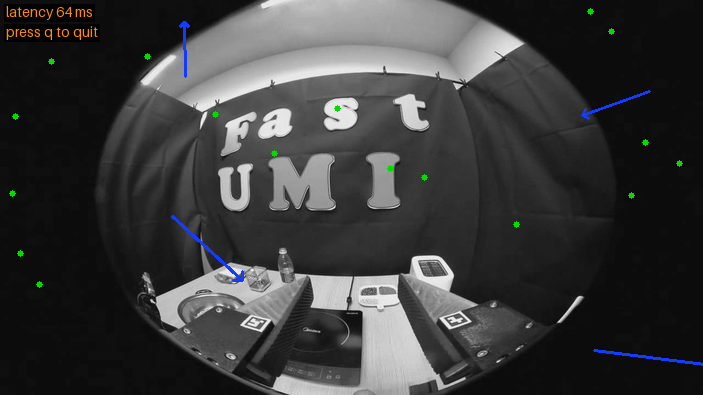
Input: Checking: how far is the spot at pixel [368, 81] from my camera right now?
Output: Around 80.8 centimeters.
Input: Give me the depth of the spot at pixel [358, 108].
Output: That's 81.5 centimeters.
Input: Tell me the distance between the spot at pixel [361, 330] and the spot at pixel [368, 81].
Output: Just about 128.2 centimeters.
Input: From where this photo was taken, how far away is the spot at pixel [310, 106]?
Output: Maybe 82.1 centimeters.
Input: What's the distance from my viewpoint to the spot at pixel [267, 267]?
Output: The depth is 85.9 centimeters.
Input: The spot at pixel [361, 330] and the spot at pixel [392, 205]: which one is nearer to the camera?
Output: The spot at pixel [361, 330] is closer to the camera.
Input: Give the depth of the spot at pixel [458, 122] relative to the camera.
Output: It's roughly 78.0 centimeters from the lens.
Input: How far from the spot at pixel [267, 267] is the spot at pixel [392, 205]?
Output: Close to 79.8 centimeters.
